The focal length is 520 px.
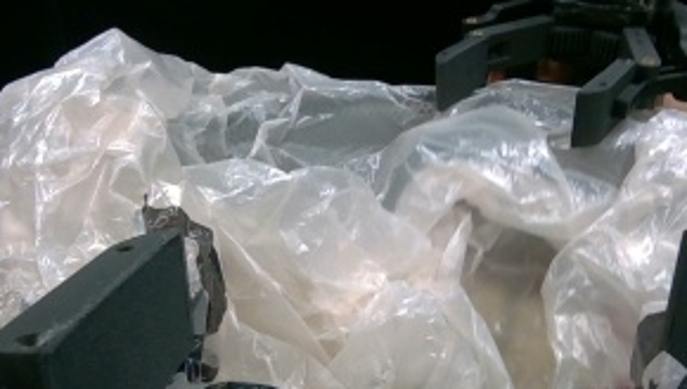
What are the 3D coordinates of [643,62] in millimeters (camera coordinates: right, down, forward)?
(122, -53, 201)

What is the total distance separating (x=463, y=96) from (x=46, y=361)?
0.703 ft

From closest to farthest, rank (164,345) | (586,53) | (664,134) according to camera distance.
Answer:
(164,345) < (664,134) < (586,53)

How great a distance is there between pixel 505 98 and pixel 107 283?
0.691 ft

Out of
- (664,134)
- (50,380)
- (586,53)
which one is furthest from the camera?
(586,53)

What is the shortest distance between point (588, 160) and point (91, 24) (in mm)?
1631

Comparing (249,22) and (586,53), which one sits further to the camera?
(249,22)

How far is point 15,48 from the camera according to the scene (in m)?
1.43

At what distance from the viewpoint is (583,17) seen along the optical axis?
0.821 feet

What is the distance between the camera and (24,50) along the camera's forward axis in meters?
1.45

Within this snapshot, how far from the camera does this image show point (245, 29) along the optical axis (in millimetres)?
1369

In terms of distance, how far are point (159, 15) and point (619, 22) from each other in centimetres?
142.4

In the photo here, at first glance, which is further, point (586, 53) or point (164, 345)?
point (586, 53)

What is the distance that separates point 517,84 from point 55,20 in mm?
1567

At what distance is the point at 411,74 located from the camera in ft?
4.07

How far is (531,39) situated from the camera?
25.7cm

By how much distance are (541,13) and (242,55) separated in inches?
48.02

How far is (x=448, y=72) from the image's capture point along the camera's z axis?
231 millimetres

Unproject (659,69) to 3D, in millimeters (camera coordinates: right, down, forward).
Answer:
(131, -52, 205)

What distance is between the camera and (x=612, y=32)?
245mm

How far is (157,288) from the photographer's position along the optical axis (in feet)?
0.27

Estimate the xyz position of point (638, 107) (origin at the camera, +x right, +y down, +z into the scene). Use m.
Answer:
(0.122, -0.036, 0.205)
